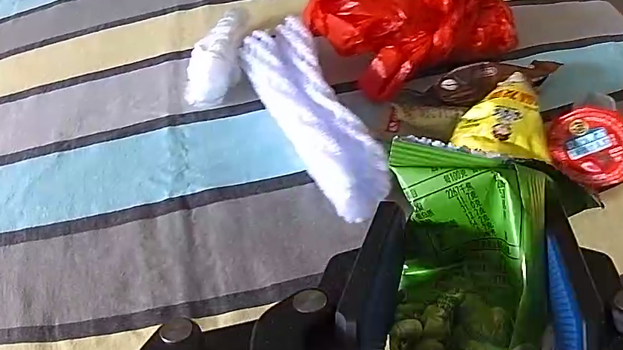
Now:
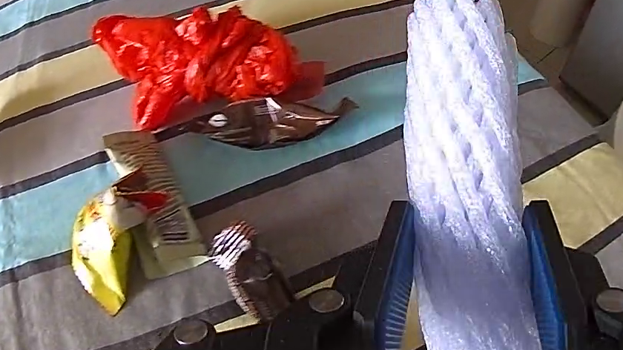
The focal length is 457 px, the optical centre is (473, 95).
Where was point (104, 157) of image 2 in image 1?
hidden
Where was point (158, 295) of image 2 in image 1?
hidden
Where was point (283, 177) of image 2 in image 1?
hidden
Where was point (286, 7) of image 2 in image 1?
out of view
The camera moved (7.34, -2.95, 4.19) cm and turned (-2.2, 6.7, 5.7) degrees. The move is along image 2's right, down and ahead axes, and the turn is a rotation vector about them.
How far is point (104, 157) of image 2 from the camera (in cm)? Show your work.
In image 1: hidden, so can't triangulate
Estimated depth ≈ 17.9 cm
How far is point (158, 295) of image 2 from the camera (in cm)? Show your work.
In image 1: hidden, so can't triangulate
Estimated depth ≈ 14.6 cm
